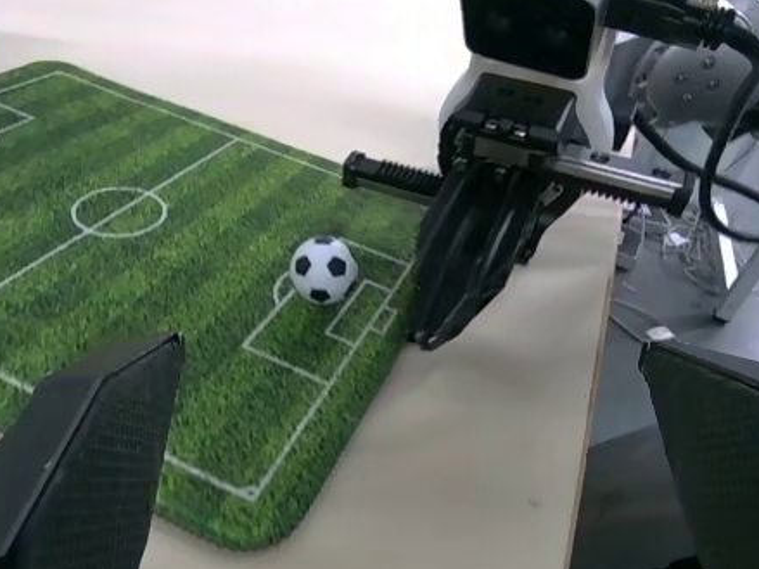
The real width of the ball is roughly 23 millimeters.
From the viewpoint of this photo, the ball is 230 millimeters away.
